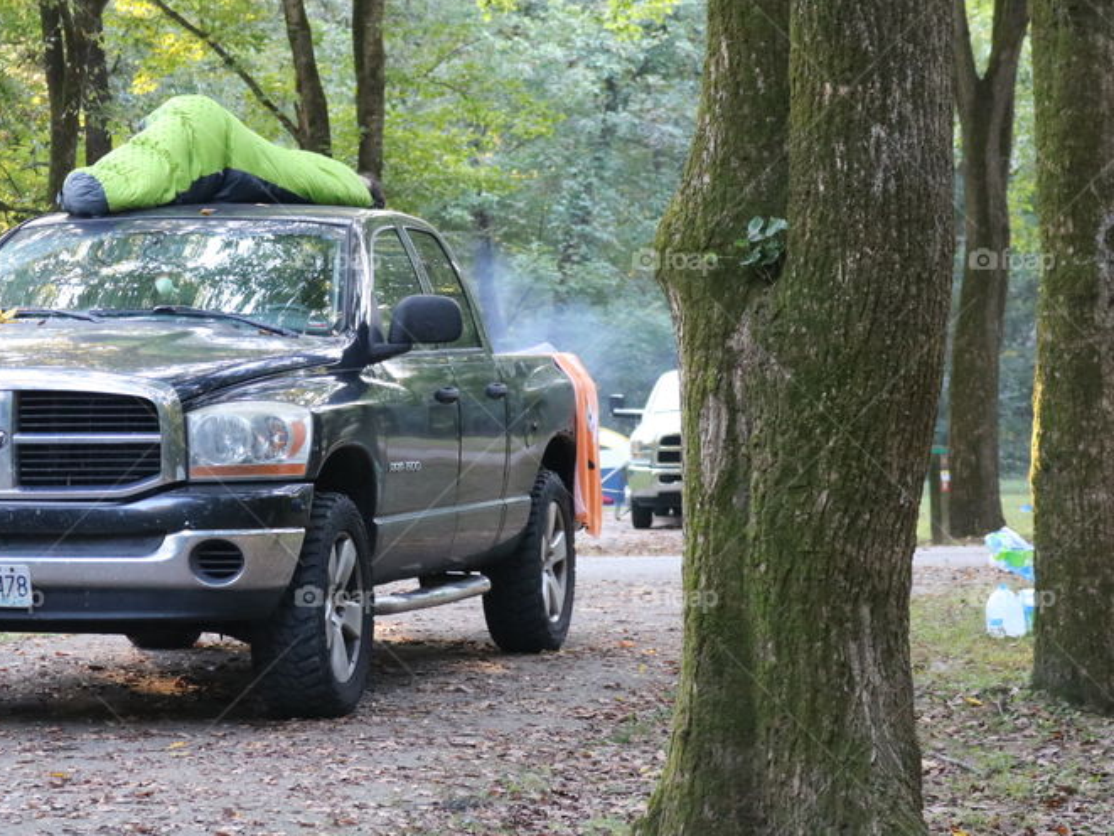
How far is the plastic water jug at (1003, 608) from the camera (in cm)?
1218.8
